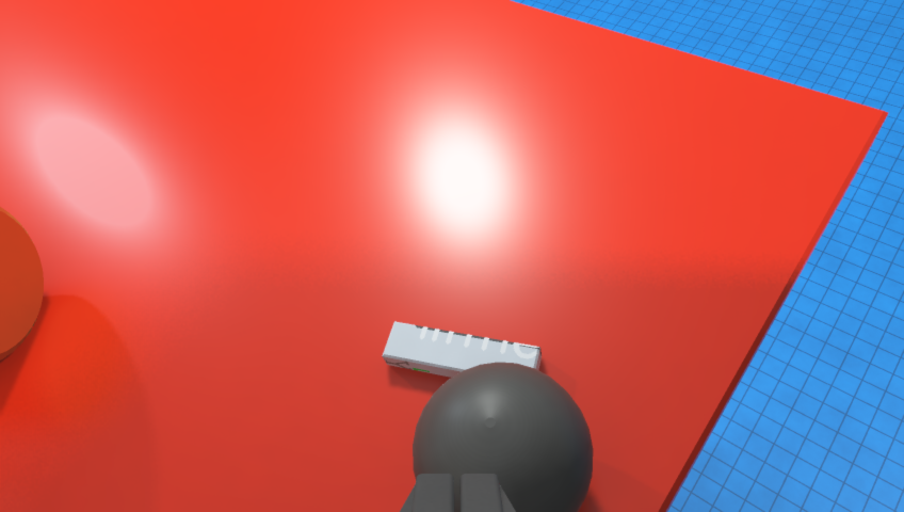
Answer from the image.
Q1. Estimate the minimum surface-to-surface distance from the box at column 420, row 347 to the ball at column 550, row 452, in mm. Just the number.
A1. 9

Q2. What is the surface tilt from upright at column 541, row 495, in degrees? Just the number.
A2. 40

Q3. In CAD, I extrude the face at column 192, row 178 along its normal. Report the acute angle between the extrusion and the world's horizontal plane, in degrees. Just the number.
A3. 90

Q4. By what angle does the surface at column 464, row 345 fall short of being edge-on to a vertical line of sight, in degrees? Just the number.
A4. 90

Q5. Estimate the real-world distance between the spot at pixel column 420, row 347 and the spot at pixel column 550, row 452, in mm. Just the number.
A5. 84

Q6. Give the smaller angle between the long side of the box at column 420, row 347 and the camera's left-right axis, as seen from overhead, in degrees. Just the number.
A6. 16

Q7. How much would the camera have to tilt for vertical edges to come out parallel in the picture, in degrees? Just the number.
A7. 55

